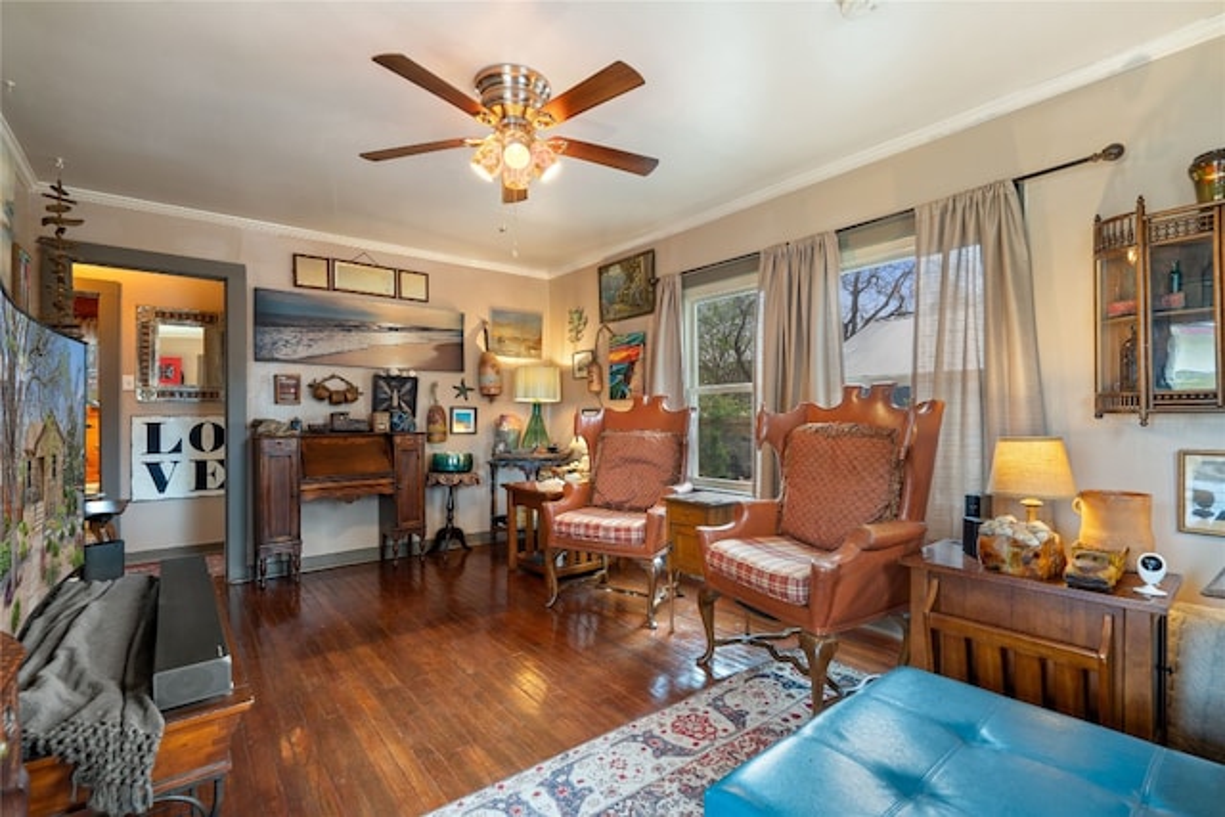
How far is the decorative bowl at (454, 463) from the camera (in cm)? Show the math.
Opposite edges: (429, 462), (473, 463)
Actual size ≈ 37.1 cm
Size in pixels = √((473 - 429)² + (463 - 462)²) = 44 px
Focal length ≈ 570 px
Distance = focal length · actual size / size in pixels = 570 · 37.1 / 44 = 480.6 cm
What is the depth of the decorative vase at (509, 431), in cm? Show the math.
Opposite edges: (507, 413), (507, 453)
Actual size ≈ 37.6 cm
Size in pixels = 453 - 413 = 40 px
Distance = focal length · actual size / size in pixels = 570 · 37.6 / 40 = 535.8 cm
